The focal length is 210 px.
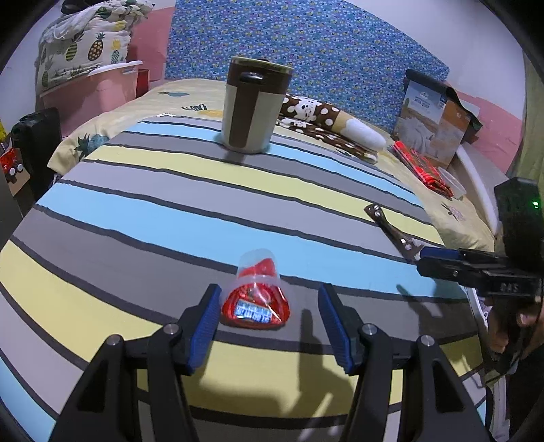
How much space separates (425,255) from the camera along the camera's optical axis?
0.17 m

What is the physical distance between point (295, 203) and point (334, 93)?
129.3 cm

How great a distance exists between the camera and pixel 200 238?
16.3 cm

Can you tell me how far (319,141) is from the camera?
0.63m

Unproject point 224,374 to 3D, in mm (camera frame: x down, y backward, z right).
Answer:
(80, -100, -26)

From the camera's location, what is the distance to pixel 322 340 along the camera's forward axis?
12.8 cm

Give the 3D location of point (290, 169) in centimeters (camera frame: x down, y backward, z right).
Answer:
(-9.0, -27.9, 2.9)

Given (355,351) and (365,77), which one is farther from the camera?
(365,77)

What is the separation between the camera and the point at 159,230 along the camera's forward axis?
157 millimetres

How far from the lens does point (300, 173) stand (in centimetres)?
27.7

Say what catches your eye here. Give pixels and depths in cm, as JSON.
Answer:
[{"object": "striped cloth", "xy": [203, 210], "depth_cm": 18.5}]

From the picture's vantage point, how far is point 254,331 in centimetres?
12.3

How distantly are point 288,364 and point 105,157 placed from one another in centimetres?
31.5

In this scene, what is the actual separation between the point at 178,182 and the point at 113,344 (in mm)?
181

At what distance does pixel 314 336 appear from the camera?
0.13 metres

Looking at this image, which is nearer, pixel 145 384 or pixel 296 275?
pixel 145 384

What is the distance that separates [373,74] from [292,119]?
37.15 inches

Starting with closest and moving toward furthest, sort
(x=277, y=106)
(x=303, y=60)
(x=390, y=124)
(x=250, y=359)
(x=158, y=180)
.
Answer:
(x=250, y=359)
(x=158, y=180)
(x=277, y=106)
(x=303, y=60)
(x=390, y=124)
